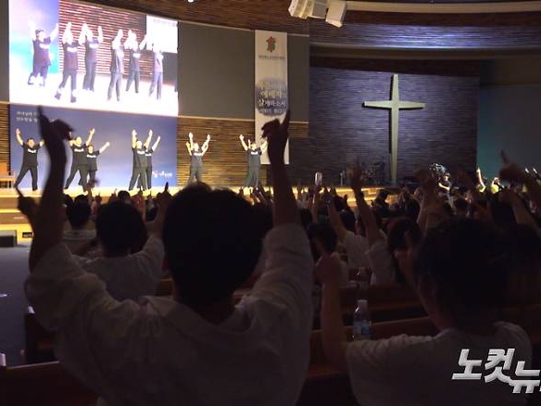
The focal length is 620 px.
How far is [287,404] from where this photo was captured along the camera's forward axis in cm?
121

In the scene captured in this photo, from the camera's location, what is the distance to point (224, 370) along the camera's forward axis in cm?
111

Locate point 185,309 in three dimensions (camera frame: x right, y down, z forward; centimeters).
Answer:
(-15, 19, 112)

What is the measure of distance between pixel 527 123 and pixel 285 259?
2071 centimetres

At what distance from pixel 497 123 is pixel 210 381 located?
21395 mm

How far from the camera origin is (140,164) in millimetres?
13965

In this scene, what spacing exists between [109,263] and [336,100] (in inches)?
676

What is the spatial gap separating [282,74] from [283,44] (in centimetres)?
84

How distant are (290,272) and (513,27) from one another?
19.3 metres

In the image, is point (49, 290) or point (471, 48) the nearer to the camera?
point (49, 290)

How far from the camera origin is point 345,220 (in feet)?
16.4

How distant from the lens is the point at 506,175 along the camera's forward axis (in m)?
2.10

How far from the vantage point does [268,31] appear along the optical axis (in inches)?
665

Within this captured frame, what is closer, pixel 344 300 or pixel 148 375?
pixel 148 375

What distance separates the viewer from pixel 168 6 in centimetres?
1546

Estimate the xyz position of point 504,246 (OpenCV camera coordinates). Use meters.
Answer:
(0.54, 0.10, 1.42)

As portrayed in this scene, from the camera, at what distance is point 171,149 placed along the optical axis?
15.9m

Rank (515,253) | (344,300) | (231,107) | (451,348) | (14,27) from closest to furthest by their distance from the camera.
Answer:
1. (451,348)
2. (515,253)
3. (344,300)
4. (14,27)
5. (231,107)

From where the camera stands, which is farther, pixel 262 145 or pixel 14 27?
pixel 262 145

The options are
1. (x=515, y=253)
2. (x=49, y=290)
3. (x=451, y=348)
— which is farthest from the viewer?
(x=515, y=253)

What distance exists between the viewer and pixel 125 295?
7.55 feet

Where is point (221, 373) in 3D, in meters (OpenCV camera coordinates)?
(-0.09, 0.31, 1.11)

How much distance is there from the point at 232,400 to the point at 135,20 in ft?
48.7
